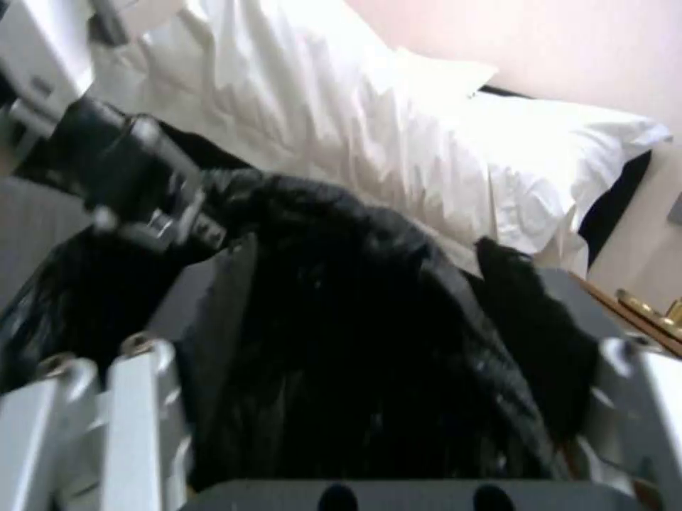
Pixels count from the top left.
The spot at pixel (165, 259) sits 19.6 cm from the camera.
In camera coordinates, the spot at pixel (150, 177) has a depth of 15.9 cm.
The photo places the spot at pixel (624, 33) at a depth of 122.7 cm.
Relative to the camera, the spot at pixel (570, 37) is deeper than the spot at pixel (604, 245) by 22.8 cm.
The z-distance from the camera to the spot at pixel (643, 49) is 116.8 cm.
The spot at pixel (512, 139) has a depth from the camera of 112.2 cm.
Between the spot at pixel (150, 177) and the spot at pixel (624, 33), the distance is 163.6 cm.
